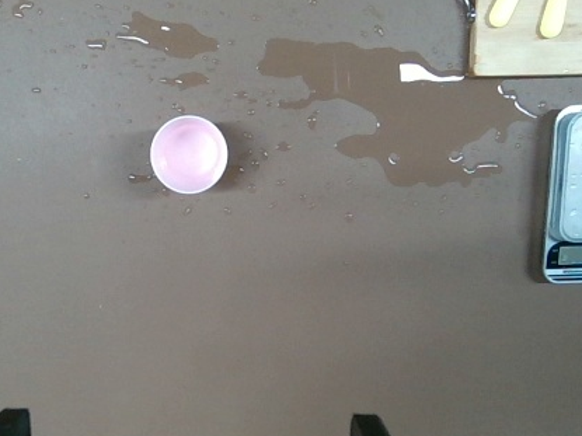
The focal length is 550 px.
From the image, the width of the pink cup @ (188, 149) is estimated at 0.076 m.
